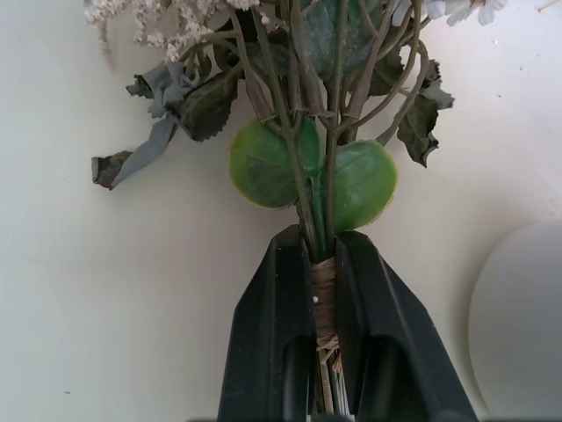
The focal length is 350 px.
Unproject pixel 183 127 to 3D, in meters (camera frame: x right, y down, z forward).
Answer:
(-0.029, -0.025, 0.102)

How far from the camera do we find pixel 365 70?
0.291 feet

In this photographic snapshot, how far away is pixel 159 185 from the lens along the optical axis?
0.114m

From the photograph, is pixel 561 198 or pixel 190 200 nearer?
pixel 190 200

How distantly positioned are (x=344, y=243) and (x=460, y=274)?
0.067m

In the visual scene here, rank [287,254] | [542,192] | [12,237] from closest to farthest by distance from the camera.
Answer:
[287,254] < [12,237] < [542,192]

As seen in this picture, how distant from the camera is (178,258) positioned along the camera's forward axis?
0.361 ft

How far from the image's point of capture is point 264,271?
0.075m

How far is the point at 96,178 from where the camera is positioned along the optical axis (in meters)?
0.112

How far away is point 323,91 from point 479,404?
0.119 metres

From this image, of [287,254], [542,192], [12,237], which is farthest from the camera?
[542,192]

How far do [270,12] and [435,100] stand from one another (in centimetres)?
5.8

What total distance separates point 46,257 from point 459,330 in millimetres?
141

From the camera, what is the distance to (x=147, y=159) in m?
0.114

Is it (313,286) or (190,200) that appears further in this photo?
(190,200)

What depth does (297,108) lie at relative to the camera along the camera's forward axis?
0.281 ft

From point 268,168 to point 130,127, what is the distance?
0.187 ft

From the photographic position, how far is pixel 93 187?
0.366ft

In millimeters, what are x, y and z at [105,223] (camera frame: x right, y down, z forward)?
(-56, 3, 110)

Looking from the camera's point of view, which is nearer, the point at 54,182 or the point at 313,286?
the point at 313,286

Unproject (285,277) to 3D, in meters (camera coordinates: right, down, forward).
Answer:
(0.001, 0.013, 0.072)

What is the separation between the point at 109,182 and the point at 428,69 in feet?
0.355

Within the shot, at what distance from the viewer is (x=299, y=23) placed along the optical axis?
0.080 metres
